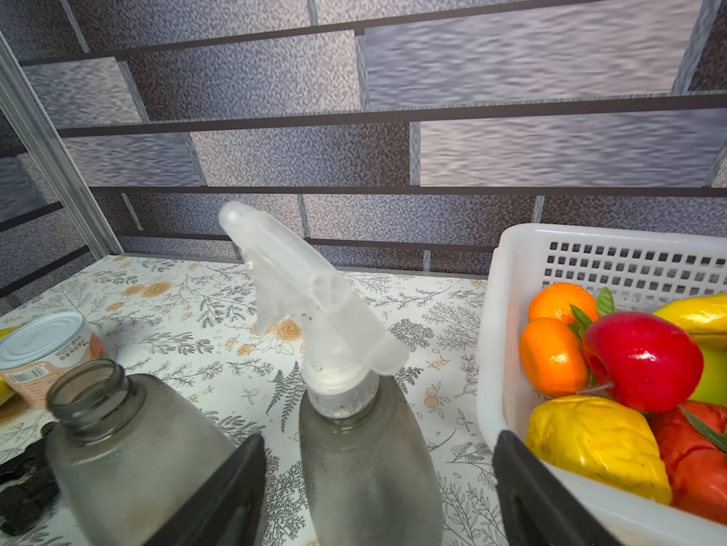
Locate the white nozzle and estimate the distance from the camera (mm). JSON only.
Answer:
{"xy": [309, 302], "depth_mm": 107}

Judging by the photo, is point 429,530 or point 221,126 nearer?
point 429,530

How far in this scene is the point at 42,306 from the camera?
0.486 metres

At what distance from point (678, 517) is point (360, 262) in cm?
44.3

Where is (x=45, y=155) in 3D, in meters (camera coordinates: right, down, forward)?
(-0.540, -0.186, 0.547)

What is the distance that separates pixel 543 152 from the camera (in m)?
0.376

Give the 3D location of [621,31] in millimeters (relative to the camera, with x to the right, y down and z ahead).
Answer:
(268, -233, 305)

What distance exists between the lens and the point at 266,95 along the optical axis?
1.413 ft

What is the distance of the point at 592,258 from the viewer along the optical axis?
0.995 ft

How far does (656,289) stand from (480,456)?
0.238 m

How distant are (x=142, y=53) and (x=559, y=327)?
0.610m

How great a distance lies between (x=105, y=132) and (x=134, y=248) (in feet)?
0.703

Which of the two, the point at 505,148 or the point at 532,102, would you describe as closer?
the point at 532,102

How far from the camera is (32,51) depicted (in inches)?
19.05

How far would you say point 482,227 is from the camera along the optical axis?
0.442 metres

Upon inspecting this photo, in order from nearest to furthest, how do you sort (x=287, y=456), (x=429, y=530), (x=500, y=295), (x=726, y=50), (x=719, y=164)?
(x=429, y=530), (x=500, y=295), (x=287, y=456), (x=726, y=50), (x=719, y=164)

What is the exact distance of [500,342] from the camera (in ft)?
0.652

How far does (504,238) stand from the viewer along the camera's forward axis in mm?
303
